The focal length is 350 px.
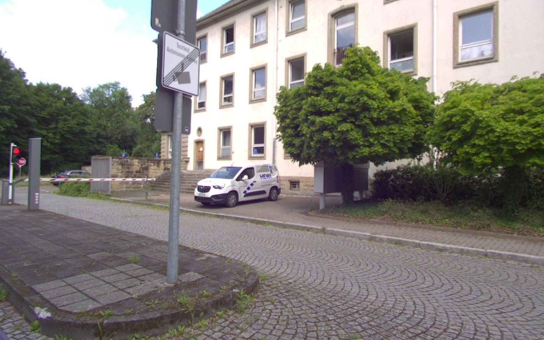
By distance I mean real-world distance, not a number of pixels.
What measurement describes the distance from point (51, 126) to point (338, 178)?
61527 mm

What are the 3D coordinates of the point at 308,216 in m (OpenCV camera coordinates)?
(1.26, 1.55, 11.88)

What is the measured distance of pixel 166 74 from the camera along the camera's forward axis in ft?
12.1

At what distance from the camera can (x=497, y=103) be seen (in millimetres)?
9123

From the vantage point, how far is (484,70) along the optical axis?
13399 mm

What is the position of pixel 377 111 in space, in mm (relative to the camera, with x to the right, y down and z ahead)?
(3068, -1672, 10107)

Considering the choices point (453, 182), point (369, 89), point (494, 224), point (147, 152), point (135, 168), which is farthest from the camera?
point (147, 152)

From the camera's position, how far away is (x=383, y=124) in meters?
10.3

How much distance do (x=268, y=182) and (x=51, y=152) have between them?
203ft

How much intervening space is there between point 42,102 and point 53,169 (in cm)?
1243

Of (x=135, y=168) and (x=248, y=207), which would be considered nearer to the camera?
(x=248, y=207)

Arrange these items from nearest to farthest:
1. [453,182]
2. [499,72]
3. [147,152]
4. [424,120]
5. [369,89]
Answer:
[369,89], [424,120], [453,182], [499,72], [147,152]

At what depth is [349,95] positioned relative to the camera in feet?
33.6

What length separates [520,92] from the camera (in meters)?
8.54

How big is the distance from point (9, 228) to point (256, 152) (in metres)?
15.2

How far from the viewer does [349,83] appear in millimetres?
10767

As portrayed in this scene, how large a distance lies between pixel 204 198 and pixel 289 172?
6.54 metres

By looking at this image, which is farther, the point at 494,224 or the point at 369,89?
the point at 369,89

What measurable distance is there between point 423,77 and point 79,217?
40.7 feet

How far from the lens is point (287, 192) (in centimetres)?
1961

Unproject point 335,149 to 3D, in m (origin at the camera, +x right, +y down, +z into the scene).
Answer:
(1.97, -0.62, 10.77)

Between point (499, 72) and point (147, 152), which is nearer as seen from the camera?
point (499, 72)

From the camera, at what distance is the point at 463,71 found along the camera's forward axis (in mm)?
13848
